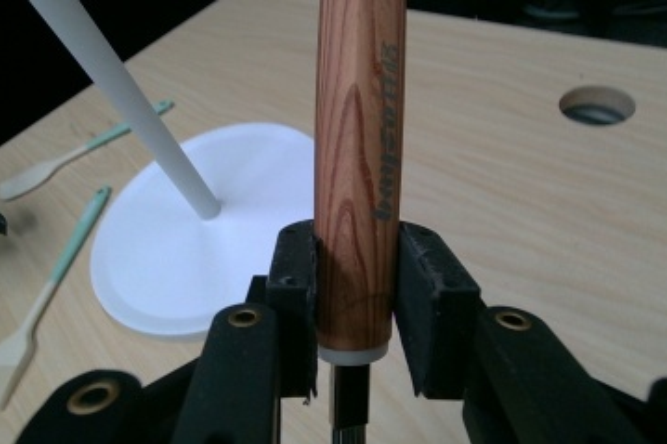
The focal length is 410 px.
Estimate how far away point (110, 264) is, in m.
0.317
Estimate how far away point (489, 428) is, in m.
0.067
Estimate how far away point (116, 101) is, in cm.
23.2
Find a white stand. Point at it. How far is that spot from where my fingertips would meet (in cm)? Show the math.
Where the fingertips would meet: at (347, 246), depth ≈ 11.2 cm
White stand: at (192, 251), depth ≈ 30.4 cm
Ahead = object depth − fingertip depth = 30.4 − 11.2 = 19.2 cm
Right of the fingertips ≈ -10.1 cm
Down from the fingertips ≈ 1.5 cm
Distance = √(ahead² + right² + down²) = √(19.2² + (-10.1)² + 1.5²) = 21.7 cm
